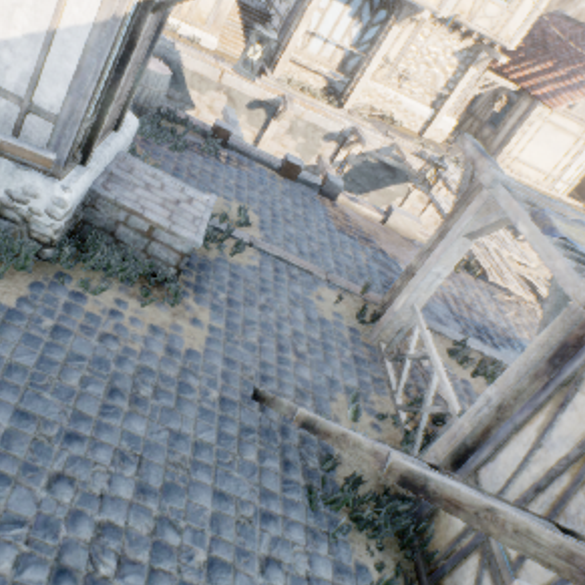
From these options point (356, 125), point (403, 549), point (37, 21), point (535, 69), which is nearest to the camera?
point (37, 21)

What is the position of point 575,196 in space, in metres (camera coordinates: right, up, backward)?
(12.10, 4.38, -30.47)

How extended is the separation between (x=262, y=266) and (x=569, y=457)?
5449 millimetres

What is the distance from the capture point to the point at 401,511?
24.1 feet

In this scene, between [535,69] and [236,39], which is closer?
[236,39]

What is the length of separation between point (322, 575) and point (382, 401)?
10.5ft

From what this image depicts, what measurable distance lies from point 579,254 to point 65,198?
566cm

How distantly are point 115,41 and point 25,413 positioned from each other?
3786mm

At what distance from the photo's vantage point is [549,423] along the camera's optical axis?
6.18 meters

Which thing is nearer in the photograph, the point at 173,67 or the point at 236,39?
the point at 173,67

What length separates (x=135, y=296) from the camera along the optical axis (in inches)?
308

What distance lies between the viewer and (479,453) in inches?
267

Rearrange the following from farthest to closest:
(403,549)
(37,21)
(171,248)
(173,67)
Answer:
(173,67) > (171,248) > (403,549) > (37,21)

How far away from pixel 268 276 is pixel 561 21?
2609 cm

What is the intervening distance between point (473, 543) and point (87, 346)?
4135mm

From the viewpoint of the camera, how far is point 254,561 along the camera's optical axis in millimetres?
5870

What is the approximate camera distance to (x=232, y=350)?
807 centimetres

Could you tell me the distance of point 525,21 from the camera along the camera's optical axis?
22.9 meters

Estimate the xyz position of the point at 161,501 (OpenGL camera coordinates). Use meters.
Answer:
(-1.20, -1.85, -5.77)

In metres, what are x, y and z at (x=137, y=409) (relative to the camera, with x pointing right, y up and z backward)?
(-1.59, -1.17, -6.44)

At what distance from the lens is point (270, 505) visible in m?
6.48

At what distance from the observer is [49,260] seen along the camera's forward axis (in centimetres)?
744

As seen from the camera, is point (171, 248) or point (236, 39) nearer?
point (171, 248)
